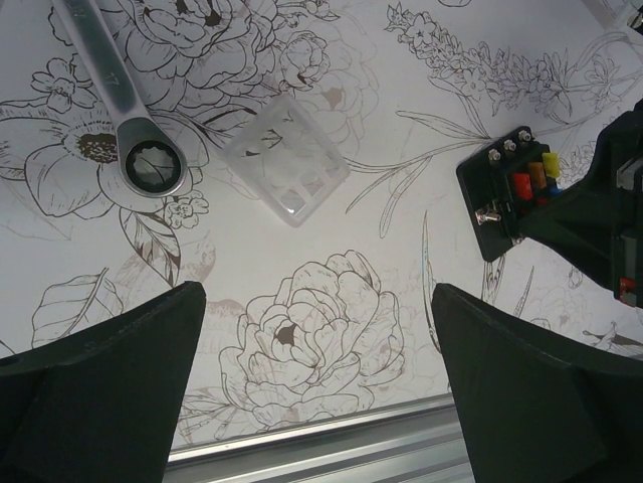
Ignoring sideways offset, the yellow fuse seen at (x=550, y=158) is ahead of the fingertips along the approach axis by 5.6 inches.
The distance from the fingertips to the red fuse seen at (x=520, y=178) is 8.0 inches.
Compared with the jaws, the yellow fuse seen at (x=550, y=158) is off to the right.
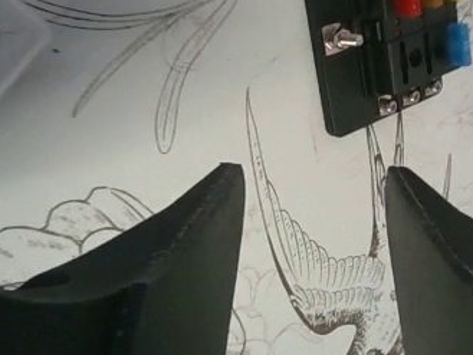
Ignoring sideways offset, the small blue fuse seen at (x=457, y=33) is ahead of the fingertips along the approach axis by 4.0 inches.
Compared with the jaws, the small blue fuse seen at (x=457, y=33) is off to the right.
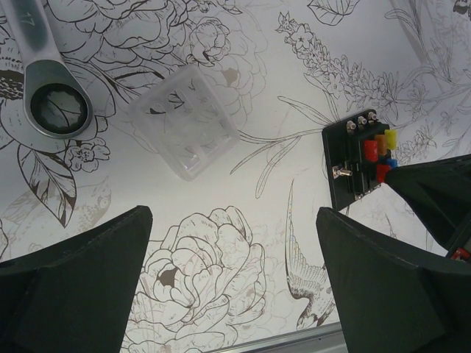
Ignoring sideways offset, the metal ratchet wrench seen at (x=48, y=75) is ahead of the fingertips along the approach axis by 2.0 inches.
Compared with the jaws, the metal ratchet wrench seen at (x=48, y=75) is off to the left.
